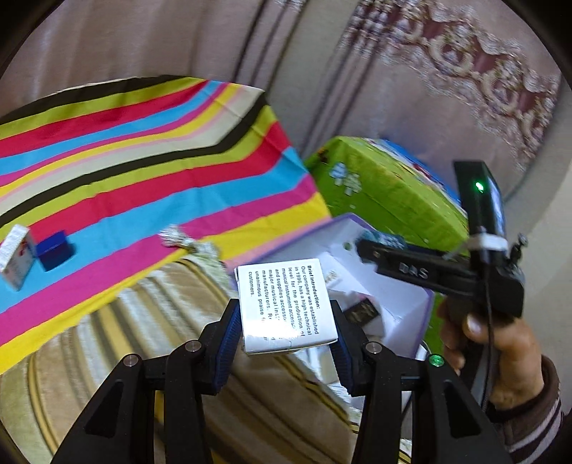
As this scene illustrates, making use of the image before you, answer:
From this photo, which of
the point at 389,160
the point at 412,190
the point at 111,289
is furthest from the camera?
the point at 389,160

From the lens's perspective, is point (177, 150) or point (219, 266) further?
point (177, 150)

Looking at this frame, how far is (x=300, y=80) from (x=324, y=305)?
0.955m

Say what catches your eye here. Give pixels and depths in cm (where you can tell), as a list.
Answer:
- small white box (16, 257)
- purple-edged cardboard box (408, 314): 38.5 cm
- blue box (54, 250)

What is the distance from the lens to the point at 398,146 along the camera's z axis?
0.890 m

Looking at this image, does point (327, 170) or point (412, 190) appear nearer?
point (412, 190)

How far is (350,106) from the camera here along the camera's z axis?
0.816m

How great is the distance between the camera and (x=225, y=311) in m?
0.098

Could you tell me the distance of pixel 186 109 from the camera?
492mm

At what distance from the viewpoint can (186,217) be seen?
0.890 feet

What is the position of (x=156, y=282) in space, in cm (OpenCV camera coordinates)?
(-9.1, 2.8, 13.9)

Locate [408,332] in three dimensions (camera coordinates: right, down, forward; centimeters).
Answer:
(22.1, 15.4, 32.0)

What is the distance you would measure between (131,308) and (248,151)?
0.410 meters

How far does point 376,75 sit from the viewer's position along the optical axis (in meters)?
0.666

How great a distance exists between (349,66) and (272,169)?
75.0 centimetres

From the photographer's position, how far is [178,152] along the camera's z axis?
38.6 centimetres

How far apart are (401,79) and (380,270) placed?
3.273ft

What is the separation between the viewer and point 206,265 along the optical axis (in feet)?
0.630
